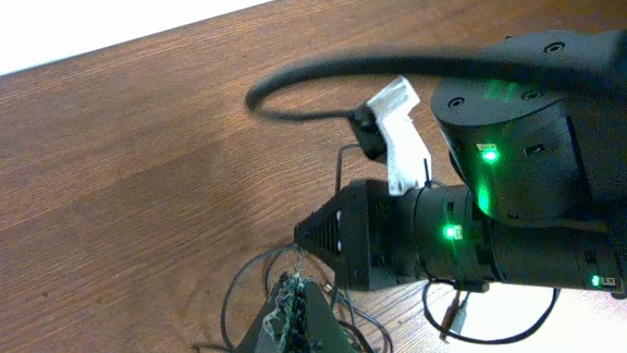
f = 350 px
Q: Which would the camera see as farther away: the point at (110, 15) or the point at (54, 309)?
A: the point at (110, 15)
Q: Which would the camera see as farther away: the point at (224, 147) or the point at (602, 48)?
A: the point at (224, 147)
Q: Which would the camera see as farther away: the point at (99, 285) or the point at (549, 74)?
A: the point at (99, 285)
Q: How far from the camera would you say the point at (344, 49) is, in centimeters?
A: ~46.9 centimeters
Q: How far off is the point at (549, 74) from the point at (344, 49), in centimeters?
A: ~37.2 centimeters
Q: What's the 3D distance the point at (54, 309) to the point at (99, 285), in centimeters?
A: ~3.9 centimeters
